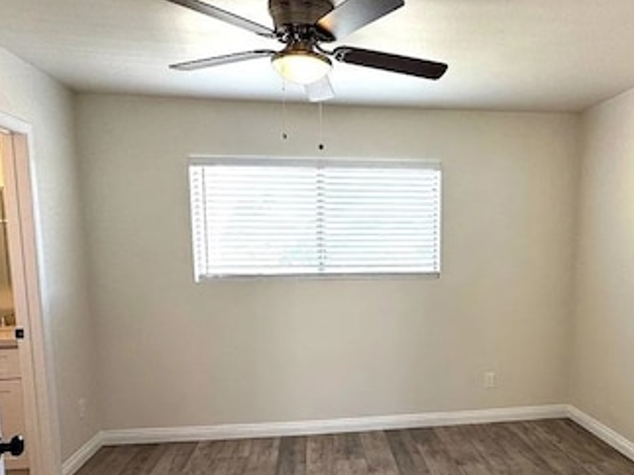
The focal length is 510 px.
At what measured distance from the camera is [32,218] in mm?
3151

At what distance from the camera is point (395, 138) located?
3787mm

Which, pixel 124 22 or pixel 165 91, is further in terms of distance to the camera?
pixel 165 91

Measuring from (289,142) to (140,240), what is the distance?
1224 millimetres

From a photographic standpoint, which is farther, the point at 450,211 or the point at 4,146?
the point at 450,211

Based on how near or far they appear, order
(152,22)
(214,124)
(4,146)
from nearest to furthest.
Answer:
(152,22)
(4,146)
(214,124)

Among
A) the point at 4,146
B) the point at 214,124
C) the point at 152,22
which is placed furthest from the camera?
the point at 214,124

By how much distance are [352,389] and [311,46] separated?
2527 mm

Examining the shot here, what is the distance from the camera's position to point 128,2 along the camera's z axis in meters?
2.27

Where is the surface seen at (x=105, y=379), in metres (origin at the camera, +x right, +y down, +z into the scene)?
(-1.45, 1.03, 3.78)

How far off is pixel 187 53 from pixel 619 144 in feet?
8.92

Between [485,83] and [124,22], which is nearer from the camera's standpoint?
[124,22]

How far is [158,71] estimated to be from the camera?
10.4 ft

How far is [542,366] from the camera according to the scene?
380 cm

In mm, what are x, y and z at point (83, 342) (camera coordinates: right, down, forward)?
(-1506, 724, 3614)

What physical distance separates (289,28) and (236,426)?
2786 mm

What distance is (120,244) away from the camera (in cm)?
376

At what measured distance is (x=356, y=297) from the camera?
3790 mm

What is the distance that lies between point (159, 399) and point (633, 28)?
11.9 ft

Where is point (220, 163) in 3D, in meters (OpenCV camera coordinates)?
(-0.62, -0.48, 3.77)

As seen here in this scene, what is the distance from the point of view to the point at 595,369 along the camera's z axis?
3.45 meters

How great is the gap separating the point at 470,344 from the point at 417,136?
162 cm

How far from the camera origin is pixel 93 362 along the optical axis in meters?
3.73
